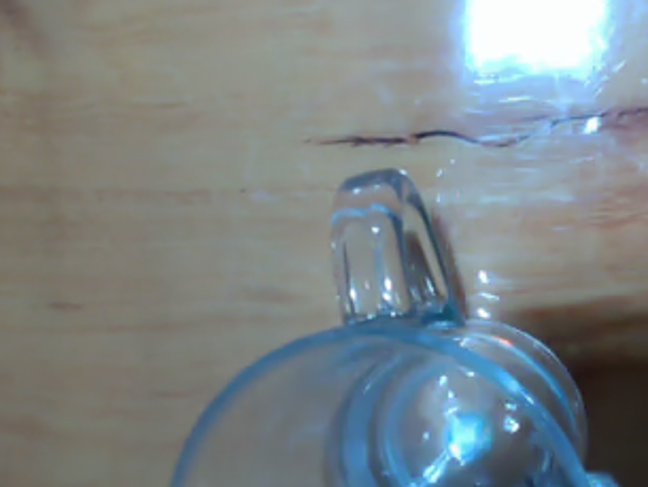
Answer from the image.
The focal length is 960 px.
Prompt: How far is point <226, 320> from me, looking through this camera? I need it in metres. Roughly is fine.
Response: I'd estimate 0.37 m.

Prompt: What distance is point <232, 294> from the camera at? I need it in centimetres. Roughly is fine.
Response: Around 37 cm.

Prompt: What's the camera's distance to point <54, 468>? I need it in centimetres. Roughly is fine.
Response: That's 40 cm.

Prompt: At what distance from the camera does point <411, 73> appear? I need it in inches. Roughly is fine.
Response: It's roughly 14 in from the lens.

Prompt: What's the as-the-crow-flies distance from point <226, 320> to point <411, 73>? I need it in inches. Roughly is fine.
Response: About 5 in apart.

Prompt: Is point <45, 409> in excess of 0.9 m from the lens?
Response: no

